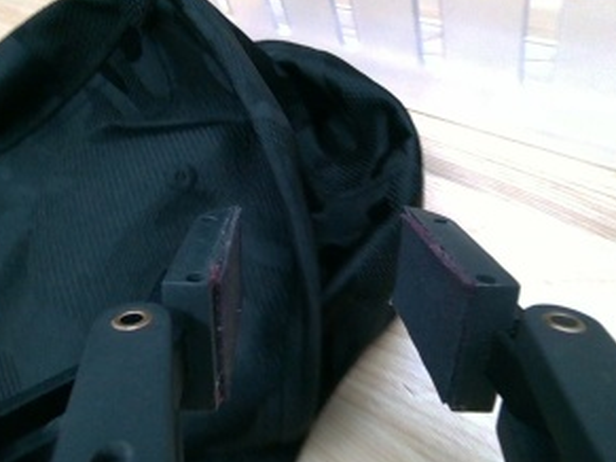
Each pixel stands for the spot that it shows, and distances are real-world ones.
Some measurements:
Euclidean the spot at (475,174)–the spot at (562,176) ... 30 millimeters
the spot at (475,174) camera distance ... 186 millimeters
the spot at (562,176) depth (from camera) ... 177 millimeters
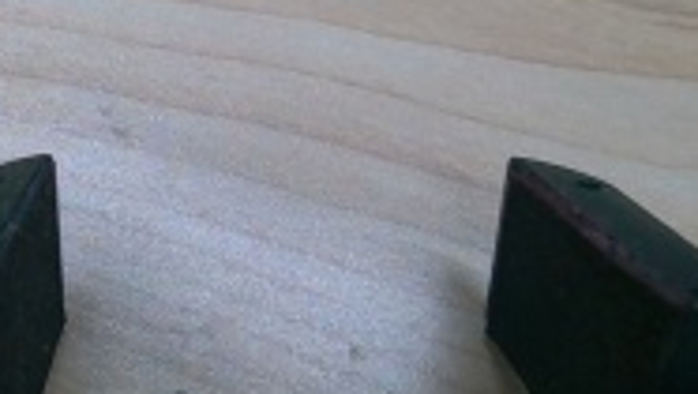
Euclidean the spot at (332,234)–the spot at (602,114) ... 48 millimeters
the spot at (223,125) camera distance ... 124 millimeters
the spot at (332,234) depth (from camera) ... 118 millimeters
